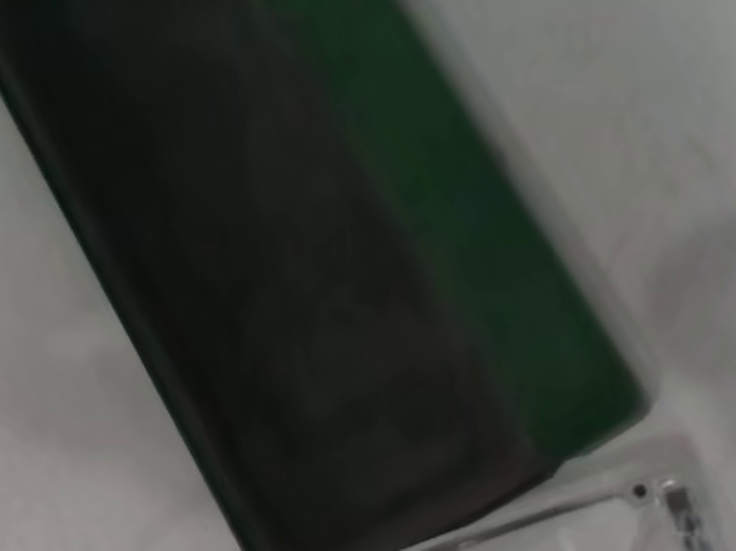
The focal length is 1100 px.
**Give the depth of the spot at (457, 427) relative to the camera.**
21.5 centimeters.

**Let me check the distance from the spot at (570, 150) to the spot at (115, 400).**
10.9 centimeters.

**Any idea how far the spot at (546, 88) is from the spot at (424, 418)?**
8.0 centimeters.

